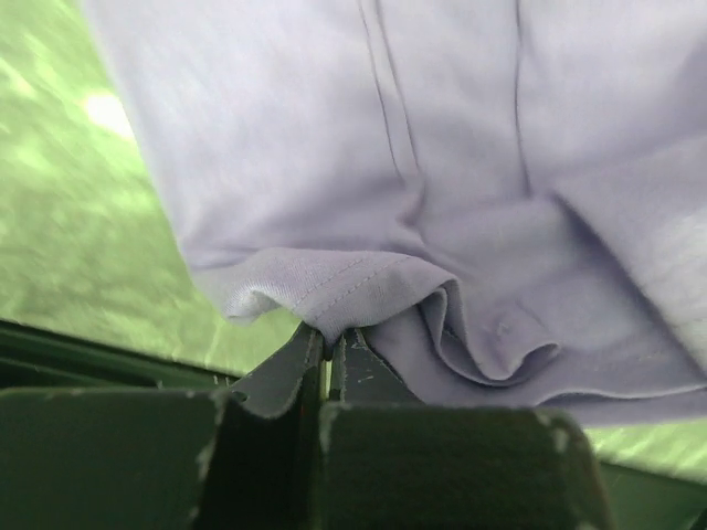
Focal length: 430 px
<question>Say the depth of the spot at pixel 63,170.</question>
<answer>7.4 in</answer>
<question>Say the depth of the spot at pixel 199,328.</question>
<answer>9.0 in</answer>
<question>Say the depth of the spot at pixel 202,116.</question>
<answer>7.1 in</answer>
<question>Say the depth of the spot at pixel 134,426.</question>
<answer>1.3 in</answer>
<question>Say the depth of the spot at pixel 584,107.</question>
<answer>7.6 in</answer>
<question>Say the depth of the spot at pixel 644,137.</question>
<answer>7.8 in</answer>
